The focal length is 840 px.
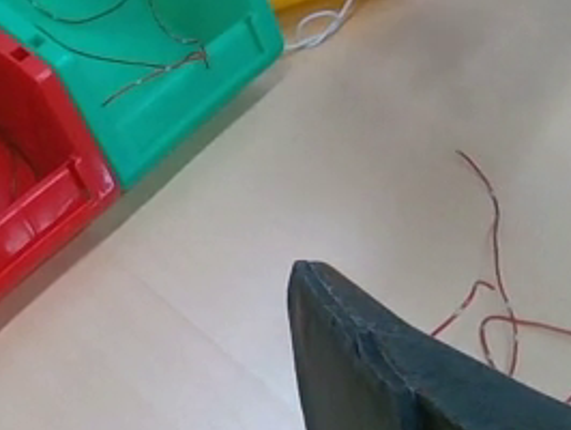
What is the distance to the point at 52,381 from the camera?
13.87 inches

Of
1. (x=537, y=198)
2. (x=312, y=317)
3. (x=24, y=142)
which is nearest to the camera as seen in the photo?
(x=312, y=317)

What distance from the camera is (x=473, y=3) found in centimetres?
50.8

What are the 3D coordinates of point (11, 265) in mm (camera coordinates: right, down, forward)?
(-115, 21, 341)

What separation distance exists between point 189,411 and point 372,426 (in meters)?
0.267

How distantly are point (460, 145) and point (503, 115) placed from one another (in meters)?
0.034

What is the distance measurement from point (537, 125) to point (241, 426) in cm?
23.0

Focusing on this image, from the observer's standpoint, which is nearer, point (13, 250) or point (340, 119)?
point (13, 250)

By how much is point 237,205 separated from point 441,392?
32.6 centimetres

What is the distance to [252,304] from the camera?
1.267ft

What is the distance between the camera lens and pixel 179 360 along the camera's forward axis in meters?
0.366

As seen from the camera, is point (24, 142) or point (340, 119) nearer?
point (24, 142)

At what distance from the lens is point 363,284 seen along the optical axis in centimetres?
40.0

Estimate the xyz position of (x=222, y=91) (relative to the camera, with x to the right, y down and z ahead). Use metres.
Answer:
(-0.032, -0.060, 0.408)

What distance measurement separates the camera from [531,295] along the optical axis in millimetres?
410

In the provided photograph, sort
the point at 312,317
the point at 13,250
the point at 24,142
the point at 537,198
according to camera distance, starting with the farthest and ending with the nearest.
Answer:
the point at 537,198
the point at 24,142
the point at 13,250
the point at 312,317

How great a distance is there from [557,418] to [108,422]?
290mm

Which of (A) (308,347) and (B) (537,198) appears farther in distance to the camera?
(B) (537,198)

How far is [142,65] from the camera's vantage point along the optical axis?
438mm

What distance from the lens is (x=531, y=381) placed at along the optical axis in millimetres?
387

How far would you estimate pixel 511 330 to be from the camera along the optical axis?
0.399 meters

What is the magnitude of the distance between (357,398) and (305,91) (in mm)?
360

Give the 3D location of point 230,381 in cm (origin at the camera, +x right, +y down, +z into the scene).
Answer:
(-2.5, 7.2, 36.5)
